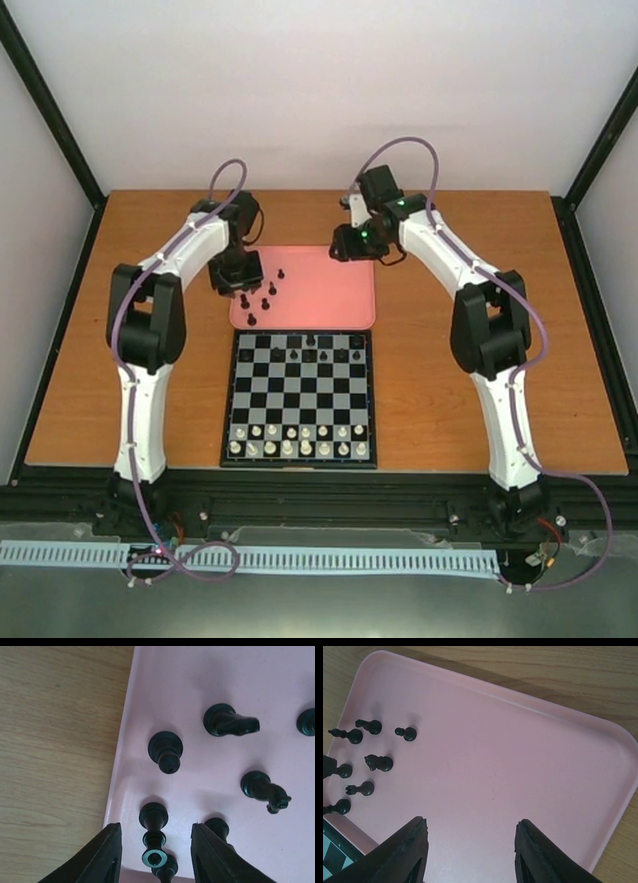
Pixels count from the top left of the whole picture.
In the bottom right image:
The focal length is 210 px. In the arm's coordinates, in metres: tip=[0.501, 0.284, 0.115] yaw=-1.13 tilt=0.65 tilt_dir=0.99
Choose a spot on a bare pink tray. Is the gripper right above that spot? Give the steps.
Bare pink tray: at (513, 762)
Going straight down, the gripper lands at: (513, 803)
Gap right in the picture ≈ 0.001 m
Gap up in the picture ≈ 0.036 m
Picture right, in the arm's axes = (cos(yaw), sin(yaw)) = (cos(-1.13), sin(-1.13)) = (0.427, -0.904)
Picture up, in the arm's axes = (-sin(yaw), cos(yaw)) = (0.904, 0.427)
Move = gap right × picture right + gap up × picture up = 0.001 × (0.427, -0.904) + 0.036 × (0.904, 0.427) = (0.033, 0.014) m
New position = tip + move = (0.501, 0.284) + (0.033, 0.014) = (0.534, 0.298) m
Distance to move = √(0.033² + 0.014²) = 0.036 m
Lined up (within 0.02 m)? 0.036 ≥ 0.02, so no
